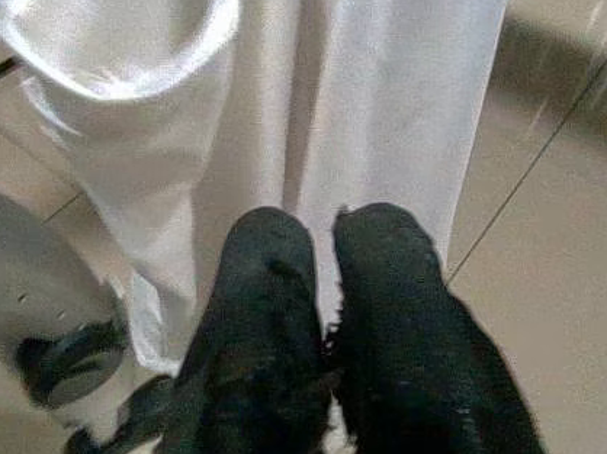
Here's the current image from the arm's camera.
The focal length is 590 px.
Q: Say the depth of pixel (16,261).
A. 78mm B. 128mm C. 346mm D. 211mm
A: C.
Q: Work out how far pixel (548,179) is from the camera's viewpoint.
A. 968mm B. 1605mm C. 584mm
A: A.
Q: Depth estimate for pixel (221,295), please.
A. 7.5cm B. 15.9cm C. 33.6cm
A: A.
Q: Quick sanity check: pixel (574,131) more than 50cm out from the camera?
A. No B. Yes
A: B.
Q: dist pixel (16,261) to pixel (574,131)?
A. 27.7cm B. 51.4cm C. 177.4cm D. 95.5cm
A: D.
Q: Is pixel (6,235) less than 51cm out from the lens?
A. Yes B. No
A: A.
